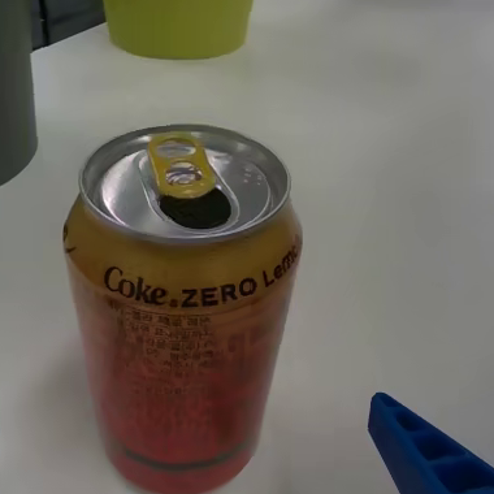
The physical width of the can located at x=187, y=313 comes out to 62 millimeters.
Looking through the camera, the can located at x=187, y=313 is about 126 millimeters away.
